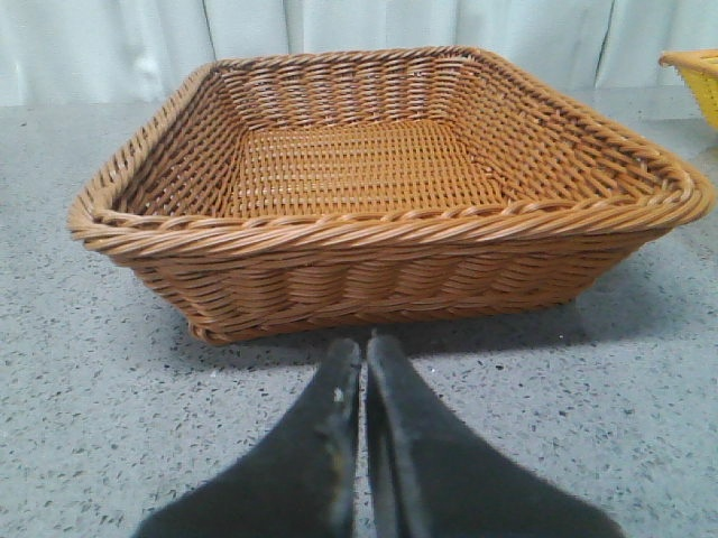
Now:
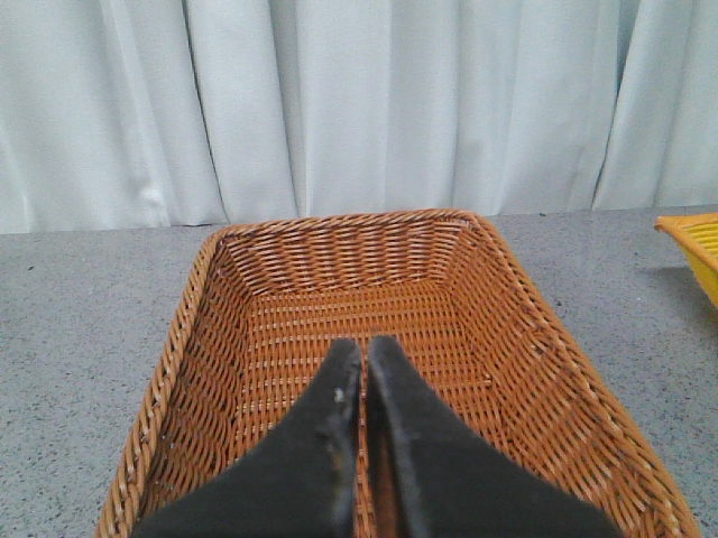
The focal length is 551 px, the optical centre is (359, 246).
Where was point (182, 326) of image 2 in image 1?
[175, 106]
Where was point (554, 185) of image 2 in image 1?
[557, 56]
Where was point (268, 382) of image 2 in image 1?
[264, 179]
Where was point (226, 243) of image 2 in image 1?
[220, 73]
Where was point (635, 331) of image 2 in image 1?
hidden
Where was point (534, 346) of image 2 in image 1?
[537, 118]
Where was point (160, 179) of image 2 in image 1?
[156, 49]
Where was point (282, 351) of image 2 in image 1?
[278, 162]
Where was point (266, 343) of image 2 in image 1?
[262, 158]
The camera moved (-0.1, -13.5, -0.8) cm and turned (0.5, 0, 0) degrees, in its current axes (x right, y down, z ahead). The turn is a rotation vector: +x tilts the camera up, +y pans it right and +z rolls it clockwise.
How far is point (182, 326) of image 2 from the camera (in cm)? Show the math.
Match in image 1: (175, 106)
Lens distortion: small
Without the rotation = (175, 106) rotated by (-0.5, 0, 0) degrees = (175, 111)
Shift in y = 111 - 326 = -215 px
Pixels from centre = 111 - 246 = -135 px
Depth = (focal length * move down - pixels from centre * move ahead) / shift = (551 * (-13.5) - (-135) * (-0.8)) / (-215) = (-7438.5 - 108) / (-215) = -7546.5 / (-215) = 35.1 cm
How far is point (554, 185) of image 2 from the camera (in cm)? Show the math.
Match in image 1: (557, 56)
Lens distortion: small
Without the rotation = (557, 56) rotated by (-0.5, 0, 0) degrees = (556, 61)
Shift in y = 61 - 185 = -124 px
Pixels from centre = 61 - 246 = -185 px
Depth = (focal length * move down - pixels from centre * move ahead) / shift = (551 * (-13.5) - (-185) * (-0.8)) / (-124) = (-7438.5 - 148) / (-124) = -7586.5 / (-124) = 61.2 cm
